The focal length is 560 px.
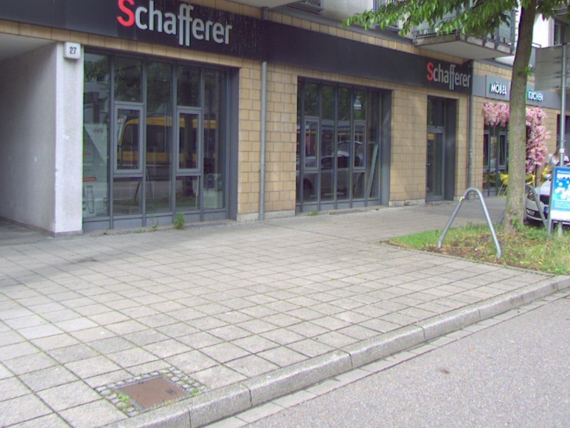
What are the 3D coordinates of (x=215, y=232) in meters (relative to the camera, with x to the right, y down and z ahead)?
(-1.19, 0.30, 9.50)

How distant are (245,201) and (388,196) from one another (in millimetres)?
5212

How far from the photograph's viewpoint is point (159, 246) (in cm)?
813

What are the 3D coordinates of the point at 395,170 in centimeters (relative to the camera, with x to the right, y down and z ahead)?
(287, -113, 1490)

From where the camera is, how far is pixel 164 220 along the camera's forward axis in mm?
10309

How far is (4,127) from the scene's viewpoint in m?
10.0

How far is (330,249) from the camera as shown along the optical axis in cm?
841

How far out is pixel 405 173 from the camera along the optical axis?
49.9ft

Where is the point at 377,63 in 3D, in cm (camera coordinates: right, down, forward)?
(226, -357, 1378)

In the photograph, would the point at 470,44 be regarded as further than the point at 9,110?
Yes

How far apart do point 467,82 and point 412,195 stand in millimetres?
4053

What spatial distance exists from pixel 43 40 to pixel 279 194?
5588 millimetres

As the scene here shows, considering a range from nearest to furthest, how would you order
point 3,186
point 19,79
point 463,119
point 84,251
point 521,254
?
point 84,251 → point 521,254 → point 19,79 → point 3,186 → point 463,119

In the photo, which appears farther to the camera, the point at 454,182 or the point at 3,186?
the point at 454,182

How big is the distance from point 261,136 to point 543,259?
5.48 meters

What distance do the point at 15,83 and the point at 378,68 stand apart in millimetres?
8288

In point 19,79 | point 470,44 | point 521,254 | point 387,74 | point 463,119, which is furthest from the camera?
point 463,119

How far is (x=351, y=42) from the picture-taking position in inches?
509

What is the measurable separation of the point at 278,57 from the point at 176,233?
170 inches

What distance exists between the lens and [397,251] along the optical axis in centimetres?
844

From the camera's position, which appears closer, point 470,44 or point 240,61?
point 240,61

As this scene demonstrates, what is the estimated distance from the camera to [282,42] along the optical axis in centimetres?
1133

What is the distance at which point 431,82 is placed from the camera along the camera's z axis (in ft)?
51.1
